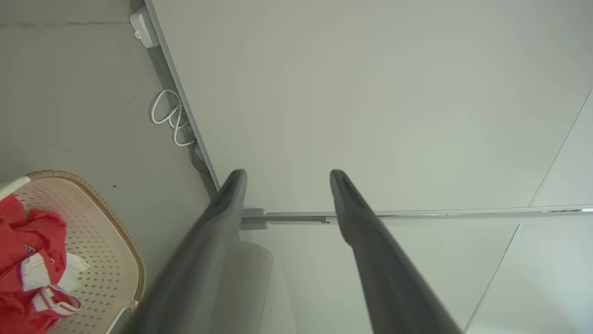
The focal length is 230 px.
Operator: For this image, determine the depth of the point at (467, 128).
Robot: Roughly 68.0 cm.
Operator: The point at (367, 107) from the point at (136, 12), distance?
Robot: Roughly 71.0 cm.
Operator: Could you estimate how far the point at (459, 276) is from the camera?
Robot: Roughly 101.5 cm.
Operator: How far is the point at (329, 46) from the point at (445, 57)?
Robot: Roughly 30.5 cm.
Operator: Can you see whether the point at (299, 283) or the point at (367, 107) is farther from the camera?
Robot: The point at (299, 283).
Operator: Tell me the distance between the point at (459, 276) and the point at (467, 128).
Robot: Roughly 75.2 cm.
